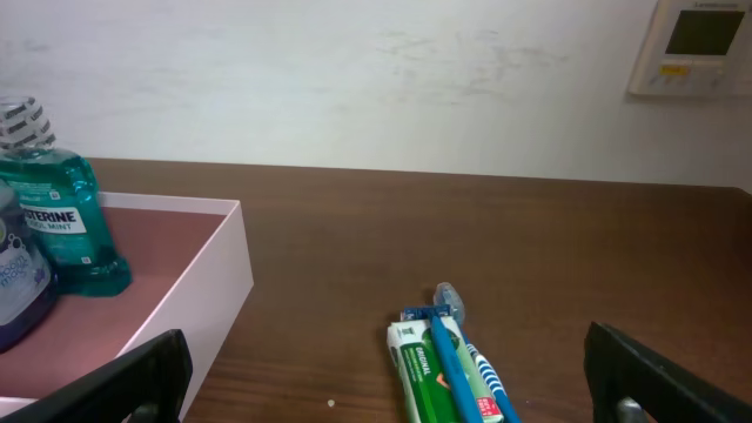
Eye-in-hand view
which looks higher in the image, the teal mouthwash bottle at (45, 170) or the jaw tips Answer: The teal mouthwash bottle at (45, 170).
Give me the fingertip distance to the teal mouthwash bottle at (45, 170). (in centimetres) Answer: Approximately 31.4 cm.
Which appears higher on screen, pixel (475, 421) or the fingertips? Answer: The fingertips.
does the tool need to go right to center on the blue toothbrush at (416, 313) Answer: Yes.
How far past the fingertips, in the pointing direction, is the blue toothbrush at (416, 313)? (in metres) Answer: Approximately 0.173 m.
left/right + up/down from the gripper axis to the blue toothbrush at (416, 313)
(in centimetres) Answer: Right: 3.4 cm, then down: 13.1 cm.
